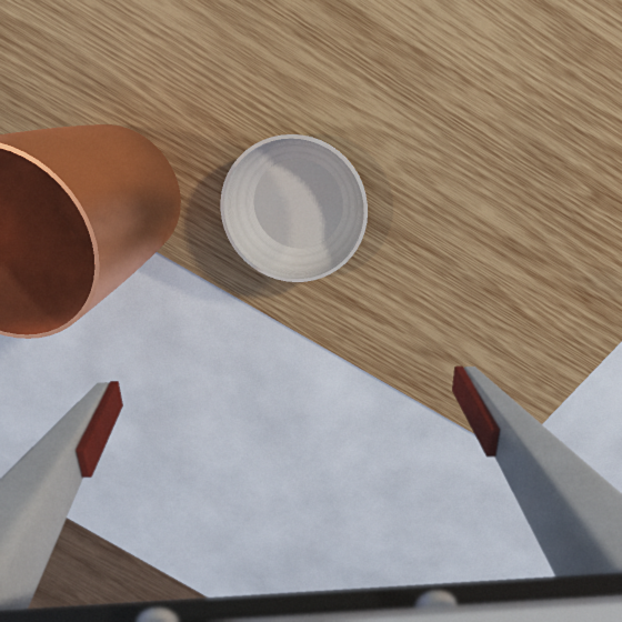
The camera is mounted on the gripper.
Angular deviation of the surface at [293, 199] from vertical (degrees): 90
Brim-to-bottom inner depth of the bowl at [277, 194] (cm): 2
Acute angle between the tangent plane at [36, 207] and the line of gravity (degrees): 3
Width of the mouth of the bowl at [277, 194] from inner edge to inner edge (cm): 8
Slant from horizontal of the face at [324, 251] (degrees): 40
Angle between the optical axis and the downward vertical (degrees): 25
